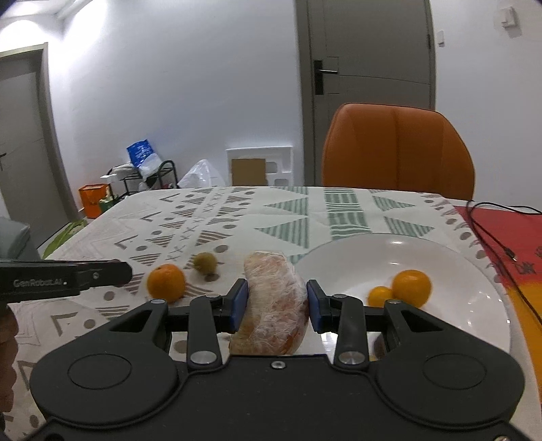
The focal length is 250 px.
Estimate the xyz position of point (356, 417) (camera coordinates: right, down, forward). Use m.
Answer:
(0.015, 0.038, 0.037)

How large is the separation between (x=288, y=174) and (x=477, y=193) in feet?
3.897

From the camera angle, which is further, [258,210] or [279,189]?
[279,189]

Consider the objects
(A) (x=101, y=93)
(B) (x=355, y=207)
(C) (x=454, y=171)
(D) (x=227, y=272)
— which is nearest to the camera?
(D) (x=227, y=272)

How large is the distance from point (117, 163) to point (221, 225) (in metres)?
2.140

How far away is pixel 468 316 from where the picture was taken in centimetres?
17.1

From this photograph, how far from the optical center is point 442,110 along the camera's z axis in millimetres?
1206

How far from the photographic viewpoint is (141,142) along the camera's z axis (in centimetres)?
169.6

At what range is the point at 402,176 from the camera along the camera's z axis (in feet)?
2.238

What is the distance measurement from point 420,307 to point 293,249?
0.537 feet

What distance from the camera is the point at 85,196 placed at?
198.2 cm

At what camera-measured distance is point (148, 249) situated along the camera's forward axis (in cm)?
32.6

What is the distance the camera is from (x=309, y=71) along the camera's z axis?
1370 millimetres

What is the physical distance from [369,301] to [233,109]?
165.3 cm

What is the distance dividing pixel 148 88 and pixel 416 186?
74.81 inches

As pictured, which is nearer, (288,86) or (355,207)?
(355,207)

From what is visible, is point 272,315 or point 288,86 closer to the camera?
point 272,315

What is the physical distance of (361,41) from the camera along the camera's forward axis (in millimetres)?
1206

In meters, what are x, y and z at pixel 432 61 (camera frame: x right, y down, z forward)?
(0.984, -1.038, 1.144)

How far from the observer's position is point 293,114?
1532 millimetres

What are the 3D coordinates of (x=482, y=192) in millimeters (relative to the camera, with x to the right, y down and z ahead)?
(947, -145, 888)

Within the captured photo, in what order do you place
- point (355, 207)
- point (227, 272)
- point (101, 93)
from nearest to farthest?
point (227, 272) → point (355, 207) → point (101, 93)

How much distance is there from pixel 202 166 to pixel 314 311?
1.673 metres
